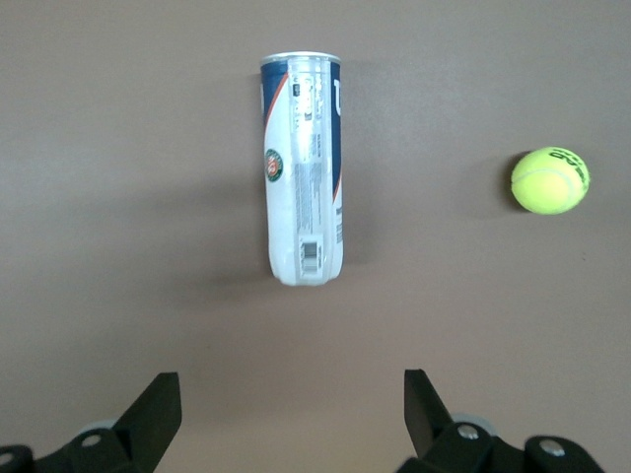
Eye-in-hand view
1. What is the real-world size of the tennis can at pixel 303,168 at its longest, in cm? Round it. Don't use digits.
Twenty-one centimetres.
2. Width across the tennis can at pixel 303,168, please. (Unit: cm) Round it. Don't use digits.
Seven centimetres.
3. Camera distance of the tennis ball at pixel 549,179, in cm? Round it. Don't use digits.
Thirty-six centimetres.
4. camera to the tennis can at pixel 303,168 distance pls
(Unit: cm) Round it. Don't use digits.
Thirty-four centimetres.
